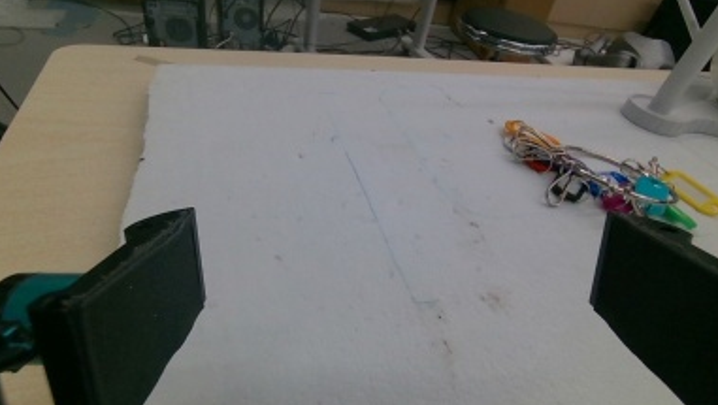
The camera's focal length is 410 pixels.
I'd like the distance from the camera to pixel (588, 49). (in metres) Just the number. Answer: 2.42
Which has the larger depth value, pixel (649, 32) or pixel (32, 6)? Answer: pixel (649, 32)
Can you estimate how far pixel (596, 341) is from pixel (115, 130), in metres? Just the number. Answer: 0.33
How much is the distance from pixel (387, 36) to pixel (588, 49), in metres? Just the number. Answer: 1.24
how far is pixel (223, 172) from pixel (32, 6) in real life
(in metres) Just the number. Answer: 2.35
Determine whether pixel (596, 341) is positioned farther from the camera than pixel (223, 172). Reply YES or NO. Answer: NO
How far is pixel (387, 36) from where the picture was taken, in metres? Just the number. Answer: 2.17
